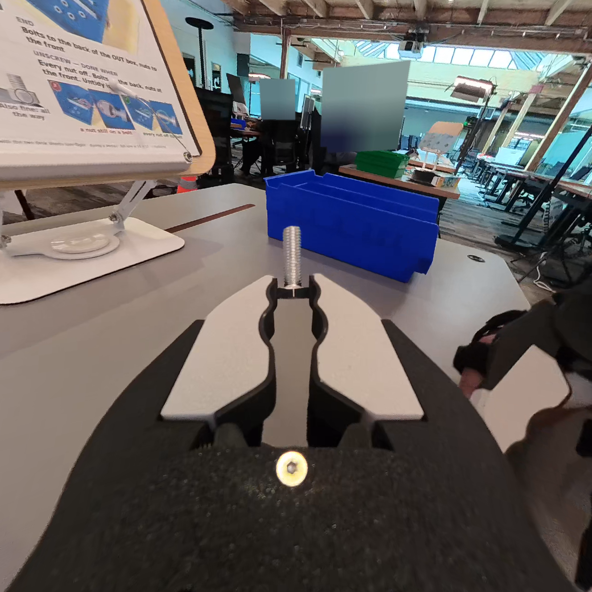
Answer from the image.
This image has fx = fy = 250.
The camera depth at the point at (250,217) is 55 centimetres.
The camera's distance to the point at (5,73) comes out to 20 centimetres.
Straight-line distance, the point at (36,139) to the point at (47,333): 17 centimetres.
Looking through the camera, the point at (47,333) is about 22 centimetres away.
